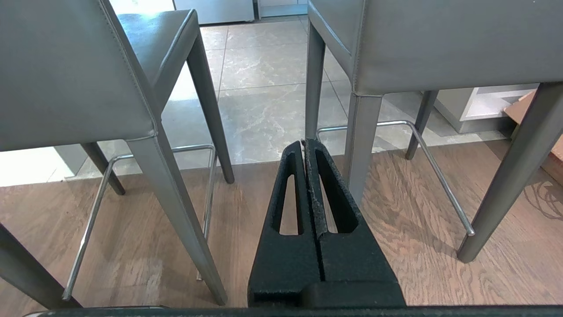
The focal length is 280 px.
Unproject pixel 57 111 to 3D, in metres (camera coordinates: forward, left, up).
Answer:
(0.322, 0.255, 0.056)

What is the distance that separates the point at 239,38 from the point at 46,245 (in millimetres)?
1665

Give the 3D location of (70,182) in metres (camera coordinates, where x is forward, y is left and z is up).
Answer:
(1.050, 0.787, -0.078)

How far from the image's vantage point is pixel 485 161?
3.410 feet

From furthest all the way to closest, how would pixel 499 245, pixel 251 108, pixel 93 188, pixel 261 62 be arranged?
pixel 261 62 > pixel 251 108 > pixel 93 188 > pixel 499 245

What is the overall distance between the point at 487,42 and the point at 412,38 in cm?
10.5

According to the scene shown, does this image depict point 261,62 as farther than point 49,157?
Yes

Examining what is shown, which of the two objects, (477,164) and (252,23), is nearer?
(477,164)

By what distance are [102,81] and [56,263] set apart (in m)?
0.785

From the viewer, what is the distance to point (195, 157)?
1.123m

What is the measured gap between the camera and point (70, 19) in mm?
259

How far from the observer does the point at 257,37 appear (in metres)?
2.023

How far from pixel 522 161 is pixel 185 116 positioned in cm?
123.0

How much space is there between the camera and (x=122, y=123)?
34.4cm

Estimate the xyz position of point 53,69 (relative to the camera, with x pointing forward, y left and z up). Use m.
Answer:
(0.289, 0.233, 0.093)

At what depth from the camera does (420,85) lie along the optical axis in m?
0.407

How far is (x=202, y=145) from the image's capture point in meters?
1.102

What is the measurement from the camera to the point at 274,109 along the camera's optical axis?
4.422 ft

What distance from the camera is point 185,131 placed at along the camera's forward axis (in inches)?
49.20

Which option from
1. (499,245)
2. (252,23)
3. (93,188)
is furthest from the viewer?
(252,23)

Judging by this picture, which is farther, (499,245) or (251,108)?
(251,108)

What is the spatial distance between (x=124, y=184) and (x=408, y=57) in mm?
1010

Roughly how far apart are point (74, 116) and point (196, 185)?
703mm
